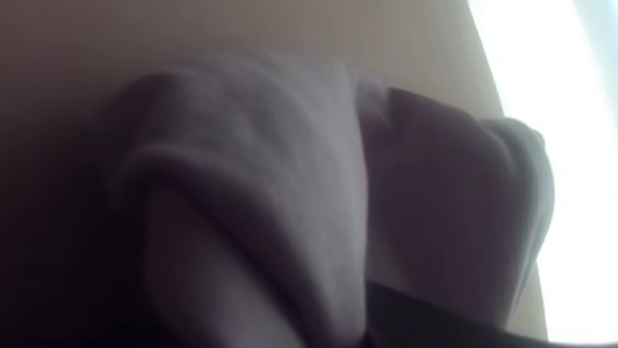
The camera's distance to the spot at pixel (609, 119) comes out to 19.1 in.
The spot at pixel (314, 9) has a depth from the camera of 6.0 in.
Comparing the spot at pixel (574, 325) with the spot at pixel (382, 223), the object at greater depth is the spot at pixel (574, 325).
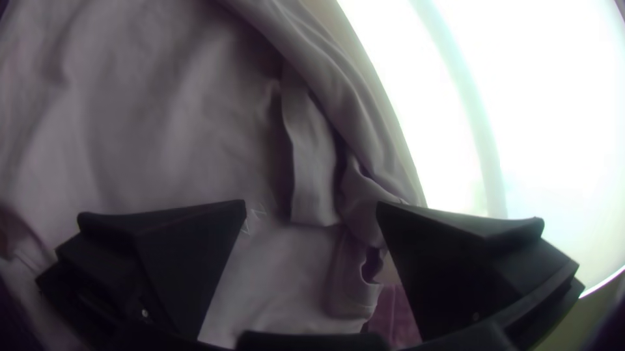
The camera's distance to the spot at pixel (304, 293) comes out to 5.5 in.
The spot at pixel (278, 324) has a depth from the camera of 4.6 in.
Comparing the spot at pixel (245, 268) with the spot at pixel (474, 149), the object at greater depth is the spot at pixel (474, 149).
